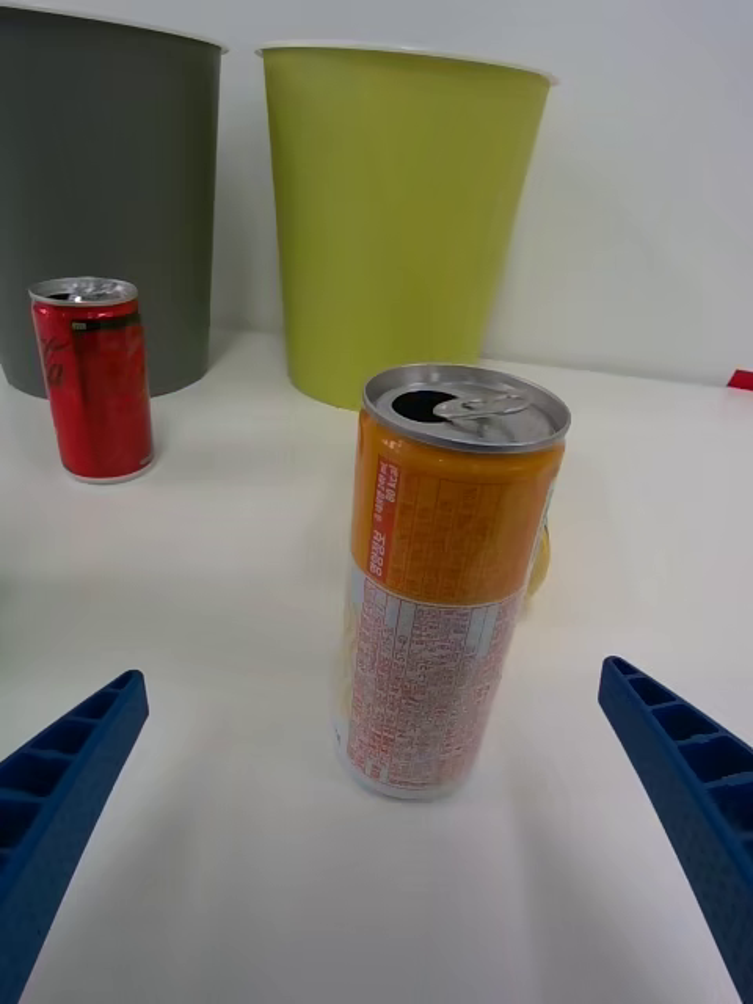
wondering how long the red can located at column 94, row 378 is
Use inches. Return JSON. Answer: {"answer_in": 4.4}
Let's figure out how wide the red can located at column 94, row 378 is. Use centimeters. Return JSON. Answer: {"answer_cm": 5.3}
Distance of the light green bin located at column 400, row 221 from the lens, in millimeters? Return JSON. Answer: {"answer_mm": 395}
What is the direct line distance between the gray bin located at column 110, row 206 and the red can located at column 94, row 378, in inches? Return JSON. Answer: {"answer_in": 5.2}
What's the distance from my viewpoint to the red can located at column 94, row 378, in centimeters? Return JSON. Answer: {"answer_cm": 32.2}
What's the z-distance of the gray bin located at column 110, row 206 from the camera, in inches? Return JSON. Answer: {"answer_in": 14.9}
